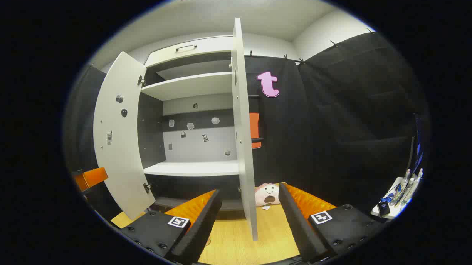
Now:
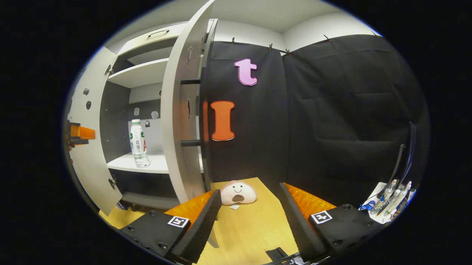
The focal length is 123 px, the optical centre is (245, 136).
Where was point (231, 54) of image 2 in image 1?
[252, 67]
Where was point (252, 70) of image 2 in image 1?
[273, 82]
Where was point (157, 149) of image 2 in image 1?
[193, 157]
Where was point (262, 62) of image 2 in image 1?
[281, 74]
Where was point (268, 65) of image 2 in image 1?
[286, 76]
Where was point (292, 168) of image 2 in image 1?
[317, 171]
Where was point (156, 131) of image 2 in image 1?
[193, 141]
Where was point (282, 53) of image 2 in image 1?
[296, 62]
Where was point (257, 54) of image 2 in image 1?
[275, 66]
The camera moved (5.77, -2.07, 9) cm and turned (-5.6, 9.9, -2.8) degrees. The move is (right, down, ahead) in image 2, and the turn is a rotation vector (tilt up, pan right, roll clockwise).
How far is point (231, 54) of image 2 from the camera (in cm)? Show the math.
Same point in image 1: (252, 67)
Lens distortion: too large to triangulate
Estimated depth ≈ 85.5 cm
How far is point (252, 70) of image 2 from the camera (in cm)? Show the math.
Same point in image 1: (273, 82)
Lens distortion: too large to triangulate
Estimated depth ≈ 93.6 cm
